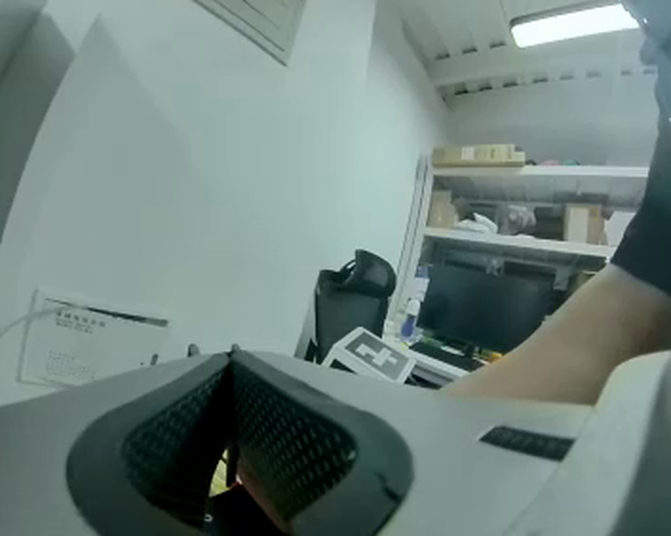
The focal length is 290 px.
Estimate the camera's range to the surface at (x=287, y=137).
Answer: roughly 78.0 centimeters
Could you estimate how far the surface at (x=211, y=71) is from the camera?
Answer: roughly 54.2 centimeters
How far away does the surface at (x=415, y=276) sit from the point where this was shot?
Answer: roughly 201.7 centimeters
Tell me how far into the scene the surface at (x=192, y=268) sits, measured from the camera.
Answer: roughly 63.6 centimeters
